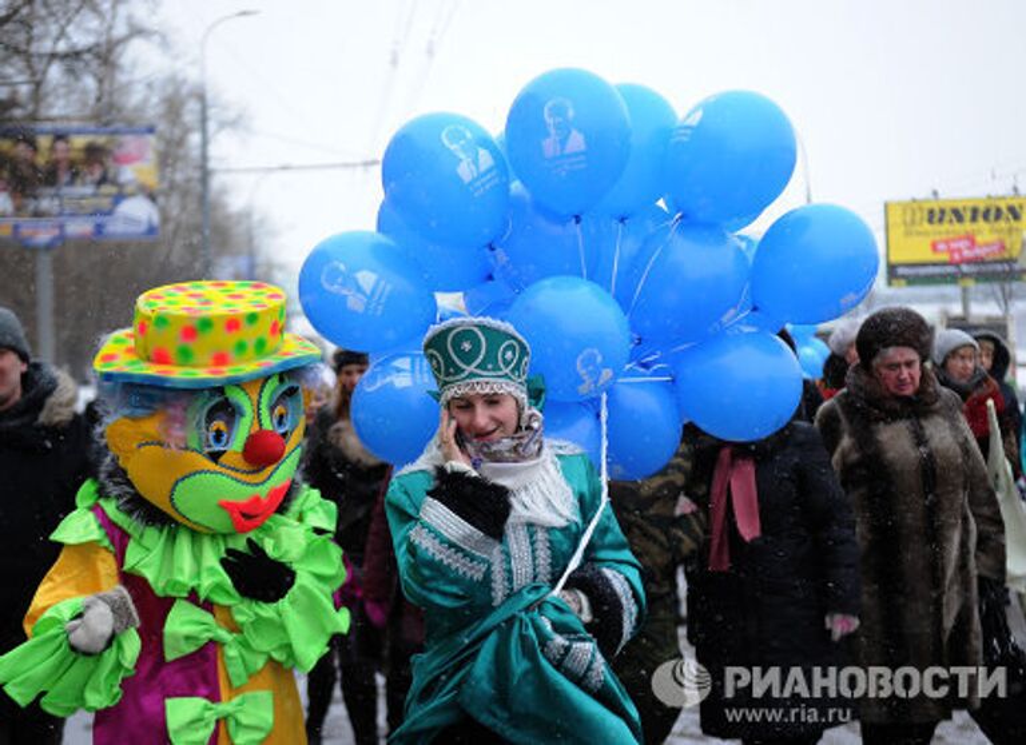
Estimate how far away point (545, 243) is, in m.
3.752
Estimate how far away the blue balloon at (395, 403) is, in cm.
370.1
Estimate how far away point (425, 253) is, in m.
3.889
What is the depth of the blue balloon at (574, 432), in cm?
360.9
